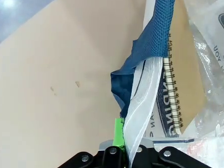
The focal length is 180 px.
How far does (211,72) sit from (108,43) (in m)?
0.209

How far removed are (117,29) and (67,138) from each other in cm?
24.7

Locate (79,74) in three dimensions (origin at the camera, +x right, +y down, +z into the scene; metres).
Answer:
(-0.065, -0.020, 0.363)

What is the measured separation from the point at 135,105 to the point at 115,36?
0.832 ft

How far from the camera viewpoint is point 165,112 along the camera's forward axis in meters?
0.221

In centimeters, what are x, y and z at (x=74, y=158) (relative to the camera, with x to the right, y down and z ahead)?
(-2.3, 4.4, 10.1)

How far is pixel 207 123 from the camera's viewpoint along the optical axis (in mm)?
319

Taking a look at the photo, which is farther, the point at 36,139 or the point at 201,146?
the point at 36,139

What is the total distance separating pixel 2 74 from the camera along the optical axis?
1.296ft

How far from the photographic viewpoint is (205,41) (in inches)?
12.24

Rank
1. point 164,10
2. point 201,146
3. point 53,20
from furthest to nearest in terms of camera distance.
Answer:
point 53,20 > point 201,146 > point 164,10

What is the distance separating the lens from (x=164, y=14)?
4.03 inches

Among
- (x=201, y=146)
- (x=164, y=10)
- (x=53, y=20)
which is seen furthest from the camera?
(x=53, y=20)

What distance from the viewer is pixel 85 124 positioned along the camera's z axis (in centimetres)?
36.5

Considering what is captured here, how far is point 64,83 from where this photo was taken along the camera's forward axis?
36.9cm

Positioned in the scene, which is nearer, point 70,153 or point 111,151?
point 111,151

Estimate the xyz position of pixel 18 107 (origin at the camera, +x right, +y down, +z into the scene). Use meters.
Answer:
(-0.221, 0.054, 0.390)

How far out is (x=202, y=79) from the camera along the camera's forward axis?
0.319 metres

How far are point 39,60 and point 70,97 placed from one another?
0.356 ft

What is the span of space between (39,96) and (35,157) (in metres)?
0.147

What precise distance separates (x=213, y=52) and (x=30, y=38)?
1.268 feet

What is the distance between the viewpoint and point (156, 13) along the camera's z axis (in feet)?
0.346

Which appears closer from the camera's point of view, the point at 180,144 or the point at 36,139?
the point at 180,144
